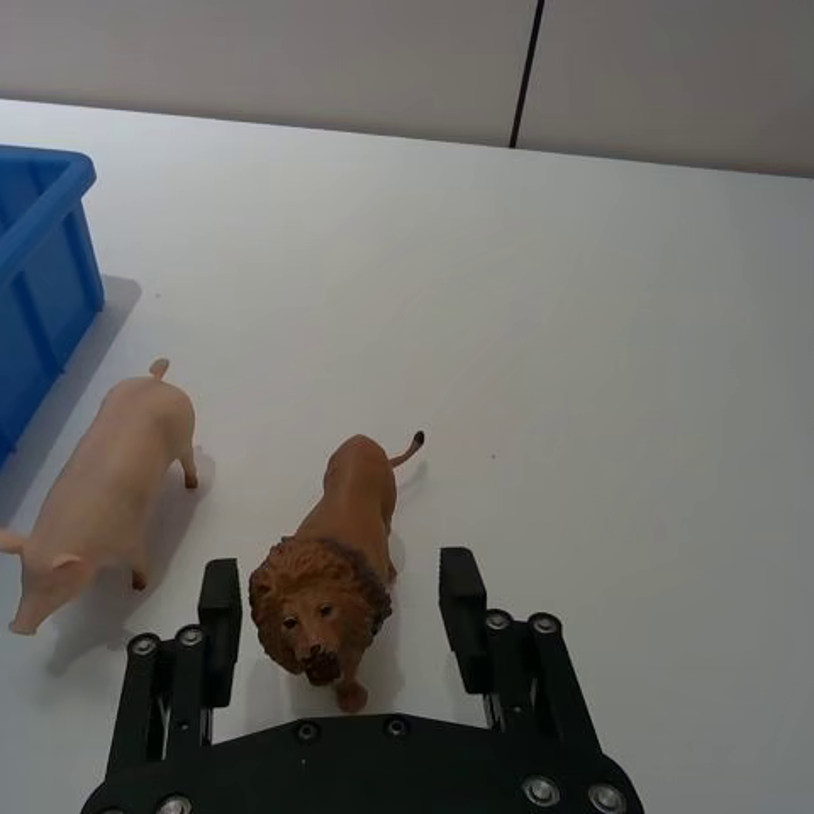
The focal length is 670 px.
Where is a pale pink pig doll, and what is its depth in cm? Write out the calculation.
Pixel: (92, 516)
Opposite edges: (15, 616), (194, 412)
Size in the image = √((194 − 15)² + (616 − 412)²) = 271 px
True size ≈ 8.4 cm
Depth = focal length × true size ÷ size in the image = 670 × 8.4 ÷ 271 = 20.8 cm
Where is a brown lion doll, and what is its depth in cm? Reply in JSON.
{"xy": [317, 592], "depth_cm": 16.5}
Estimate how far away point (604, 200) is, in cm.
39.7
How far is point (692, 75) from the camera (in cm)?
40.5
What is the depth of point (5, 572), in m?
0.23
